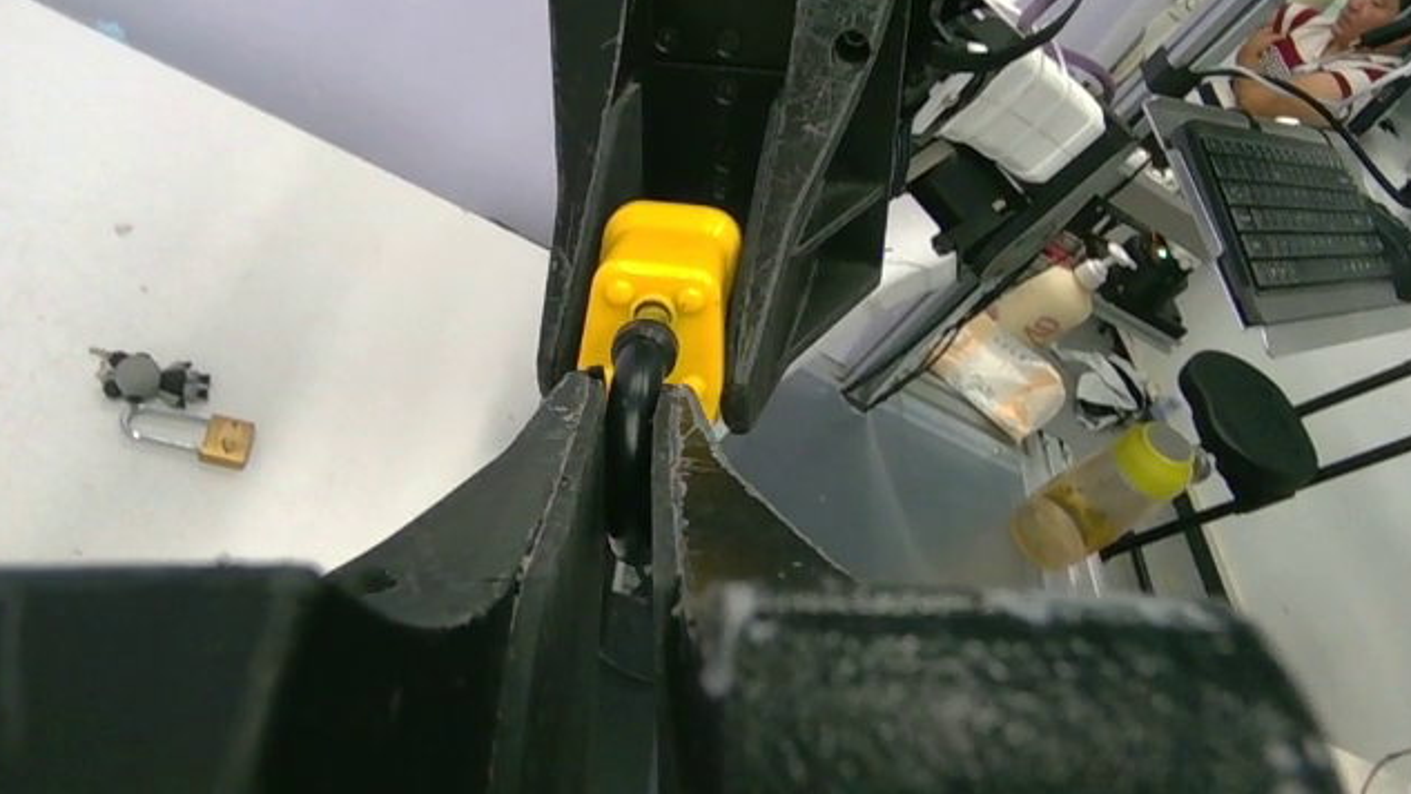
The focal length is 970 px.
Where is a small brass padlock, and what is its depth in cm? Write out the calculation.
Position in the image: (228, 438)
Endpoints: (121, 415), (251, 448)
Size in pixels = sqrt((251 - 121)^2 + (448 - 415)^2) = 134 px
Physical size ≈ 7.7 cm
Distance = focal length * physical size / size in pixels = 970 * 7.7 / 134 = 55.7 cm
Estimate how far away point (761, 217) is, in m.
0.19
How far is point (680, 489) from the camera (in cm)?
9.8
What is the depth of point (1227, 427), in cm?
178.7
